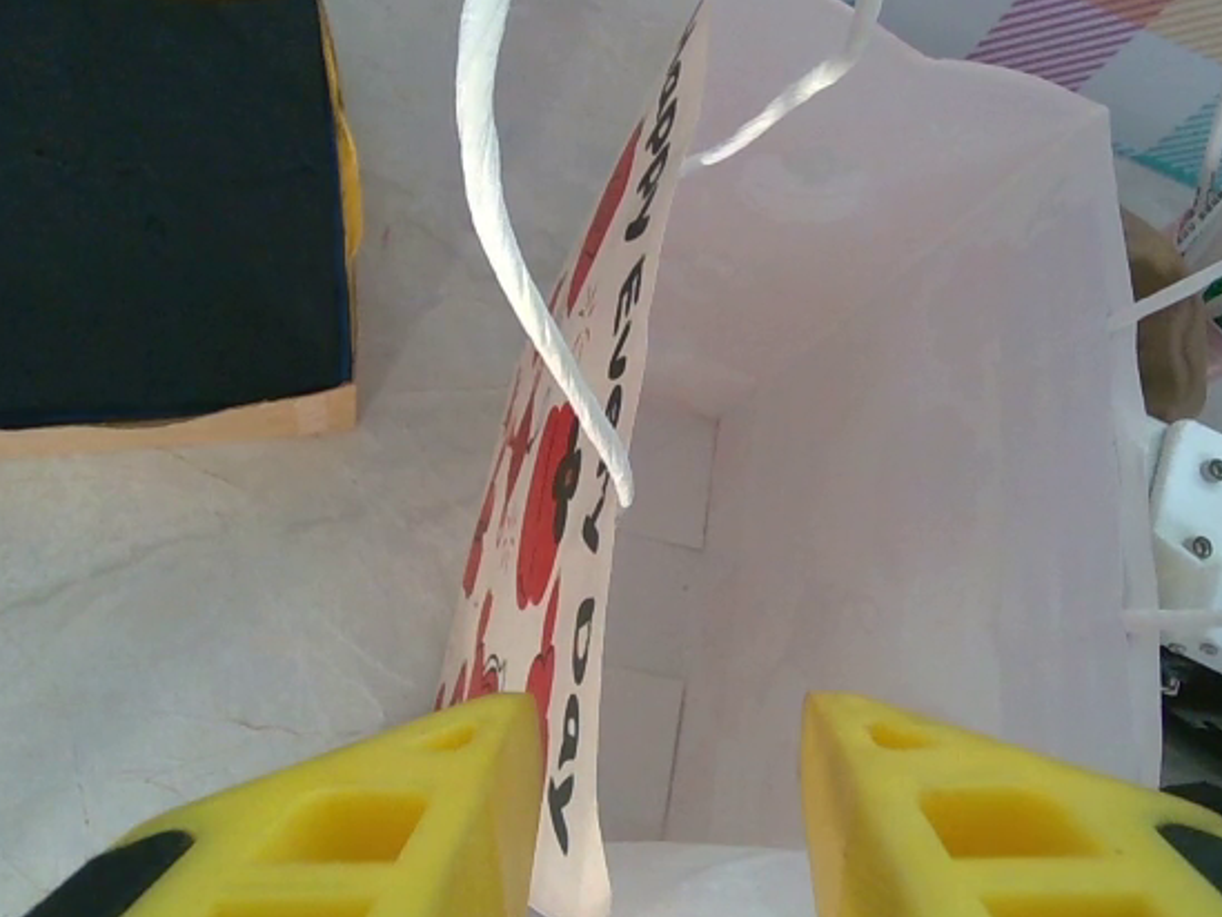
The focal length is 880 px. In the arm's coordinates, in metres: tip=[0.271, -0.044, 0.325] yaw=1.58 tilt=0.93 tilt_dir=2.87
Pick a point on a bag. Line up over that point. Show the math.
Bag: pixel (882, 370)
Going straight down, the gripper lands at: (406, 783)
Error right in the image ≈ 0.132 m
Error up in the image ≈ 0.132 m
Image right, in the arm's axes = (cos(yaw), sin(yaw)) = (cos(1.58), sin(1.58)) = (-0.009, 1.000)
Image up, in the arm's axes = (-sin(yaw), cos(yaw)) = (-1.000, -0.009)
Move = error right × image right + error up × image up = 0.132 × (-0.009, 1.000) + 0.132 × (-1.000, -0.009) = (-0.133, 0.131) m
New position = tip + move = (0.271, -0.044) + (-0.133, 0.131) = (0.138, 0.087) m
Length of the move = √((-0.133)² + 0.131²) = 0.187 m
Lined up already (within 0.02 m)? 0.187 ≥ 0.02, so no
